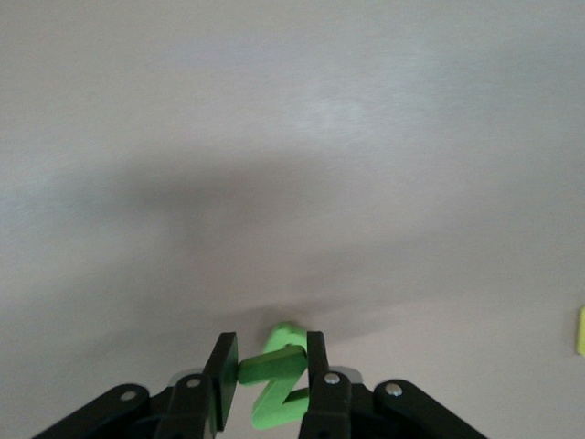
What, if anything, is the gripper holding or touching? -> A green letter-shaped piece
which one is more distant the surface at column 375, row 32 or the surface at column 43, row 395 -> That would be the surface at column 43, row 395.
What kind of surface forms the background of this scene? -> The background is a plain, smooth, light grey surface.
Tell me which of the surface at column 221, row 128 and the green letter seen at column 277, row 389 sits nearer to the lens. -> It looks like the green letter seen at column 277, row 389 is nearer.
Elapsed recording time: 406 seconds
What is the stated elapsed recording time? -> 406 seconds
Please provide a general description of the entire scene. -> Two black gripper fingers reach in from the bottom of the view and close around a green piece shaped like a letter. The plain, pale grey surface beyond them is mostly empty, with soft shadows across it. Part of a yellow object is visible at the right edge.
